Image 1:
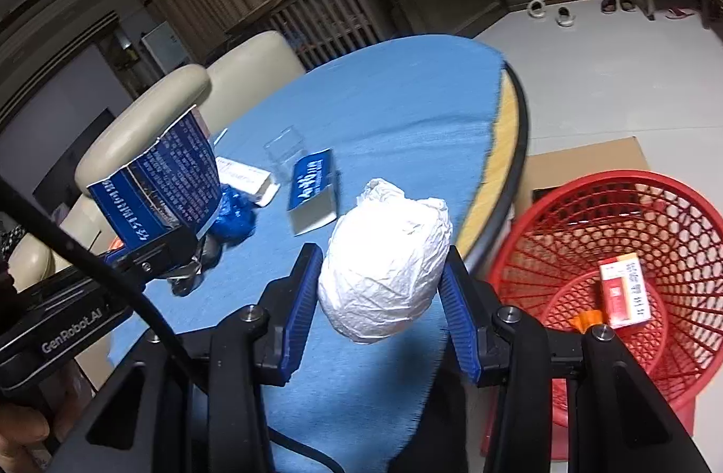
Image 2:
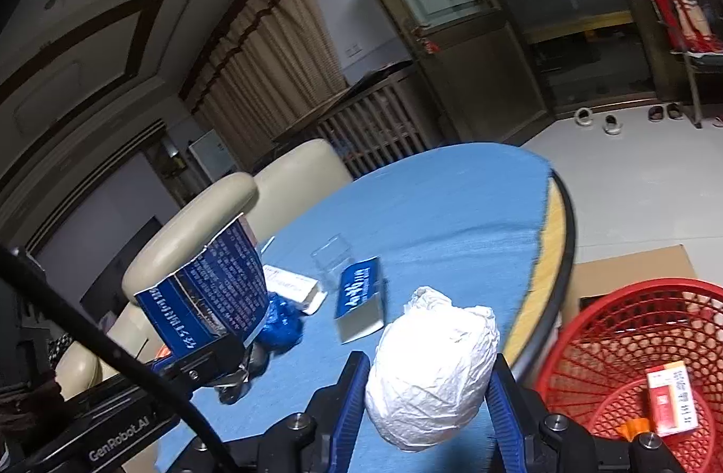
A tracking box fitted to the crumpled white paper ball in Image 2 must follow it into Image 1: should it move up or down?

Up.

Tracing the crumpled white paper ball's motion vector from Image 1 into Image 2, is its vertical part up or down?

Down.

